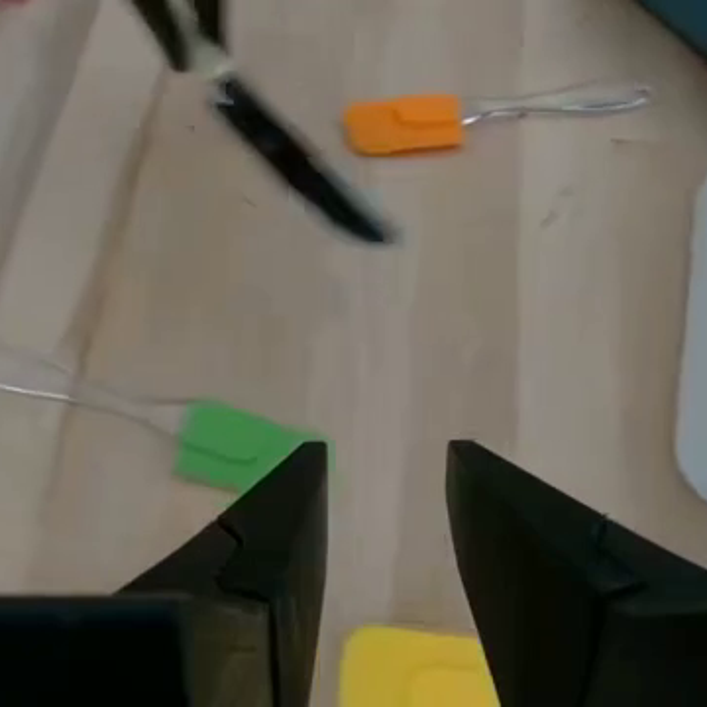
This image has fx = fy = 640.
**To help a person at the camera spot the green spatula @ [226, 440], should I tell them it's right or left of the yellow spatula @ [417, 666]? Answer in JSON.**
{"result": "left"}

**If a robot asked for the item further right, in the camera's view, chose wrongly, which did it take, the yellow spatula @ [417, 666] or the green spatula @ [226, 440]? Answer in JSON.**
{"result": "the green spatula"}

